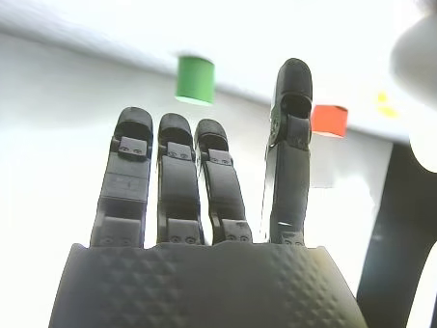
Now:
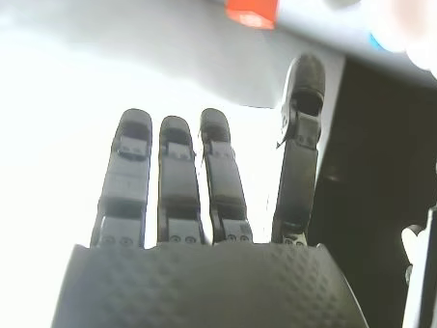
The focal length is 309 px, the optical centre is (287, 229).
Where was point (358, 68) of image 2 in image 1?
[403, 150]
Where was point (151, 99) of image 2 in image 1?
[244, 185]
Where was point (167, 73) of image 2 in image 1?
[257, 166]
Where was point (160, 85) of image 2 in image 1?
[251, 175]
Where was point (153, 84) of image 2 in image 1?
[247, 174]
